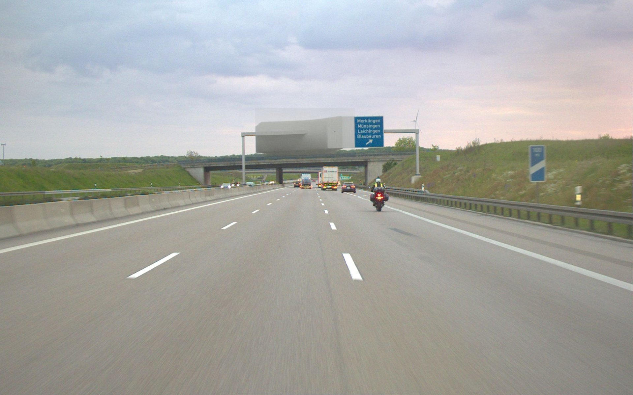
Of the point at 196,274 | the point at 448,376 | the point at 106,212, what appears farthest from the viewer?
the point at 106,212

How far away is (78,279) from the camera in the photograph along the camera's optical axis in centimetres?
1678

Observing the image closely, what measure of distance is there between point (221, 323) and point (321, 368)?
9.86ft

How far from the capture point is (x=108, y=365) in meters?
9.22

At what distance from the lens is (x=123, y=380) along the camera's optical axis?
8474 mm

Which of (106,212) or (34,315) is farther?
(106,212)

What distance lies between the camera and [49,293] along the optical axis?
1474 centimetres

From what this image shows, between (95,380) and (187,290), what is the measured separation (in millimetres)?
6800

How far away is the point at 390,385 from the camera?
8.34 m

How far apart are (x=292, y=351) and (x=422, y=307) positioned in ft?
12.3

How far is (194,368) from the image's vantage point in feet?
30.0

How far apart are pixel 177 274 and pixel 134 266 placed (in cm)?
183

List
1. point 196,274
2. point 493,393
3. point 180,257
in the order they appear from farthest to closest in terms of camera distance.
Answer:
point 180,257, point 196,274, point 493,393

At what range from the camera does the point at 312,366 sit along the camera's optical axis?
30.2 ft

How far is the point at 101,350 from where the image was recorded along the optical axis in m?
10.0

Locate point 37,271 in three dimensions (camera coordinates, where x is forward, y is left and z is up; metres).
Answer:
(18.11, 4.43, -1.25)

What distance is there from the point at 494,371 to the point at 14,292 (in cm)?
797

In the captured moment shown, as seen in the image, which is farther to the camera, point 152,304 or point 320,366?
point 152,304

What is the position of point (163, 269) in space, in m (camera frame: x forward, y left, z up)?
(18.72, 2.50, -1.25)

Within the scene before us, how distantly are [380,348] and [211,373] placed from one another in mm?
1973

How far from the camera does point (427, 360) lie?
9560 mm

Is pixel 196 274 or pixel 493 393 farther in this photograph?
pixel 196 274

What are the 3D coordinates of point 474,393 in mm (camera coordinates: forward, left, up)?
(8092, -1149, -1425)
